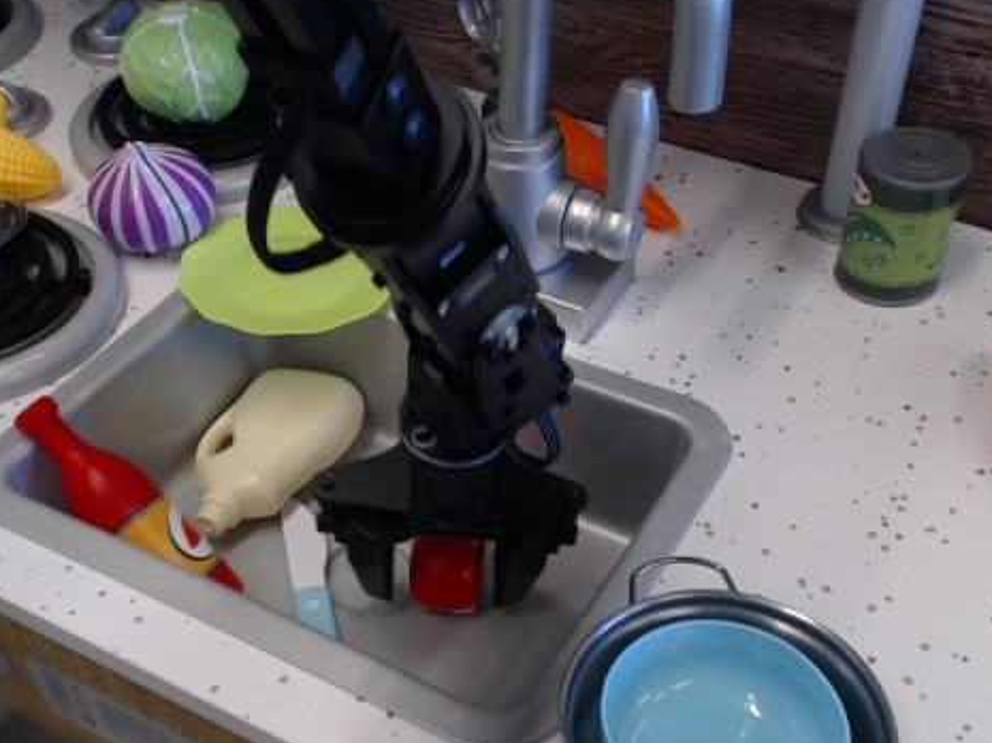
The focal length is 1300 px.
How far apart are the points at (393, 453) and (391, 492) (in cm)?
1.7
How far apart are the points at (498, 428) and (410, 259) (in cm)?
9.4
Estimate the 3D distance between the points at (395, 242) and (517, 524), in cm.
20.2
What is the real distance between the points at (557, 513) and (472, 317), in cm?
14.9
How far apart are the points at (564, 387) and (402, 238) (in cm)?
13.2
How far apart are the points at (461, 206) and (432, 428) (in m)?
0.136
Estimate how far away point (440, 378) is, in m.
0.410
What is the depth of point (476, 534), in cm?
50.0
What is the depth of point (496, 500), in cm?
48.0
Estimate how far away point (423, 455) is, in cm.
43.5
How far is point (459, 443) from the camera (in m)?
0.427
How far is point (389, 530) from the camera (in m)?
0.497
